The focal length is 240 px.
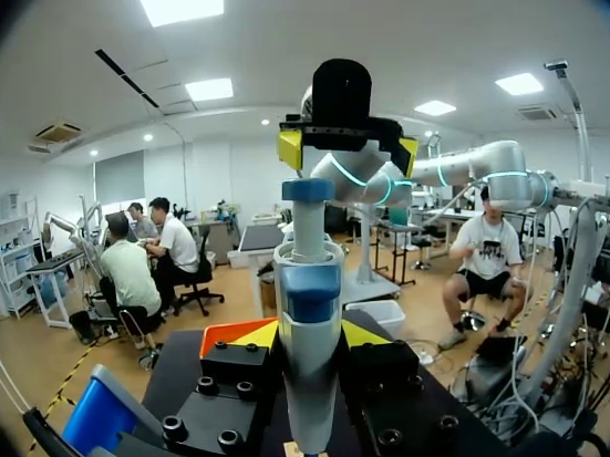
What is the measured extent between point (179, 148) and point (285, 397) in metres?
5.515

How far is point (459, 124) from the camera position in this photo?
4.200m

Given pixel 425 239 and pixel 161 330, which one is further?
pixel 425 239

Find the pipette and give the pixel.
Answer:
(309, 333)

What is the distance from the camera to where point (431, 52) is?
1716 millimetres

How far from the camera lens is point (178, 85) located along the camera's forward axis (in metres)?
2.180

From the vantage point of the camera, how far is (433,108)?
3403 mm

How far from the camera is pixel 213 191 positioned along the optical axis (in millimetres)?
4796

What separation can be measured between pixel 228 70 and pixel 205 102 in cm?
100.3

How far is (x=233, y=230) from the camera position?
394.2cm

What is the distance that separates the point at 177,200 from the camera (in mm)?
4768

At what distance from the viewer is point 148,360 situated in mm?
1343

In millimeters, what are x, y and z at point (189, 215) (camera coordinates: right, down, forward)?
(-2419, -291, 4527)

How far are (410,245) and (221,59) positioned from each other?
396.0 centimetres

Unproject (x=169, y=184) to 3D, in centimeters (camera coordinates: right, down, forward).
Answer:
(-307.9, -102.8, 467.2)

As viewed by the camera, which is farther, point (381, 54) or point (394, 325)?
point (381, 54)

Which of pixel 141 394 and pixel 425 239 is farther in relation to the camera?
pixel 425 239

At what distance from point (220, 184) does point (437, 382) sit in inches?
200.23
